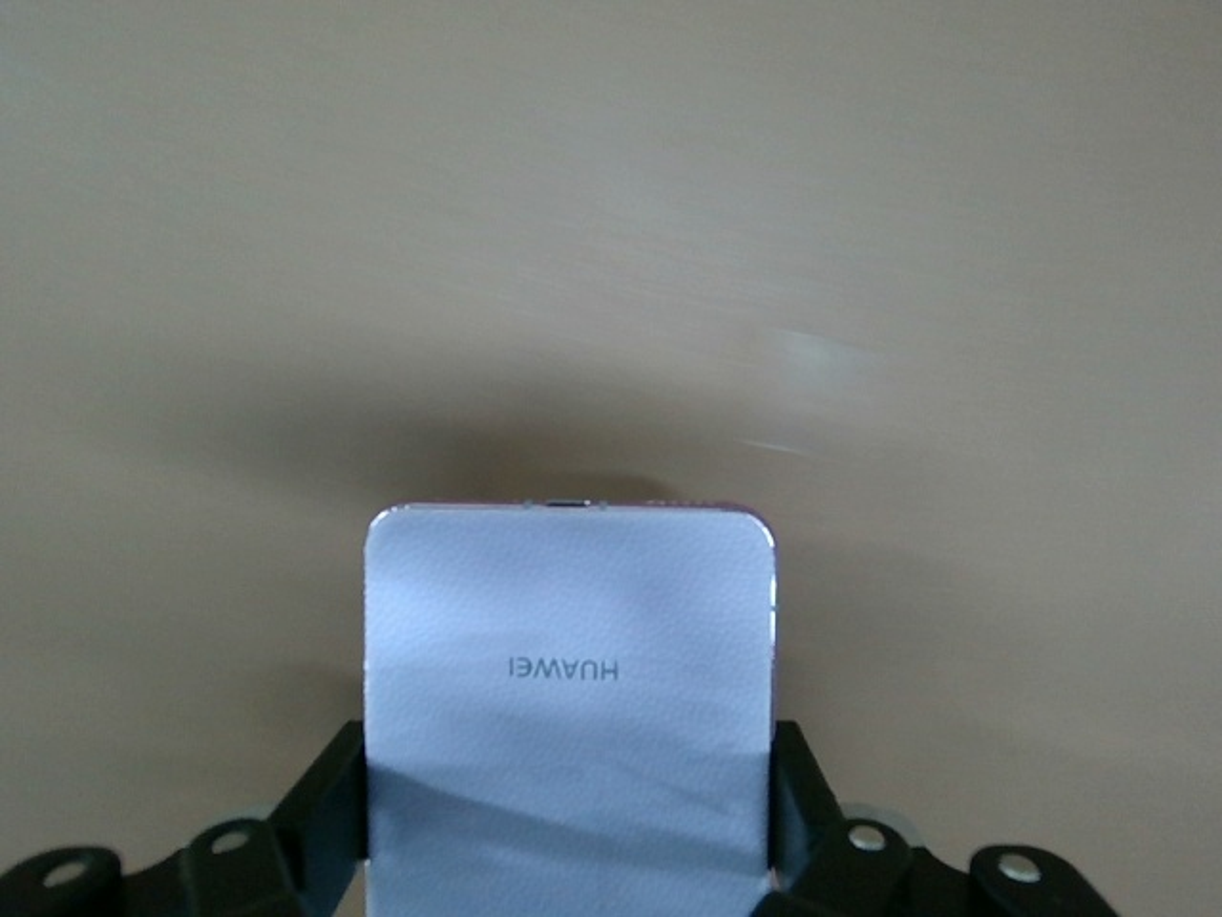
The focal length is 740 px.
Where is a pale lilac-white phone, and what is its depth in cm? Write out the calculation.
Location: (569, 658)
Endpoints: (365, 710), (772, 710)
Size in pixels = 772 - 365 = 407 px
Actual size ≈ 7.1 cm
Distance = focal length × actual size / size in pixels = 740 × 7.1 / 407 = 12.9 cm
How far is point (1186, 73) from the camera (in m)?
0.18
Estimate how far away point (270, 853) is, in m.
0.10
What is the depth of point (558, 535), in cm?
12.8
